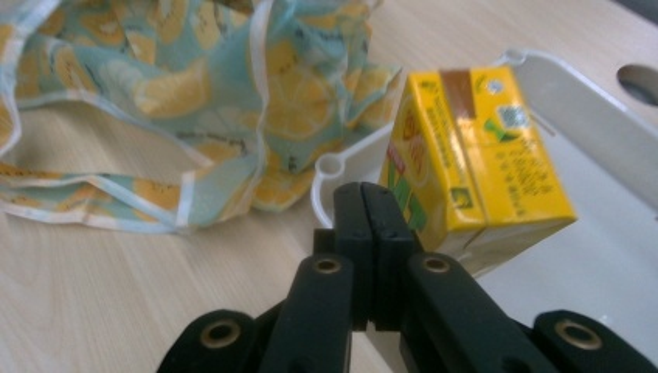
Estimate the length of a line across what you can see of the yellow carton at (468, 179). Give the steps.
Real size ≈ 7.8 cm
Endpoints: (422, 74), (505, 260)
Size in the image = √((505 - 422)² + (260 - 74)²) = 204 px
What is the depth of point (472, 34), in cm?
30.8
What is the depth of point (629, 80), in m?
0.295
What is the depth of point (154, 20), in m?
0.285
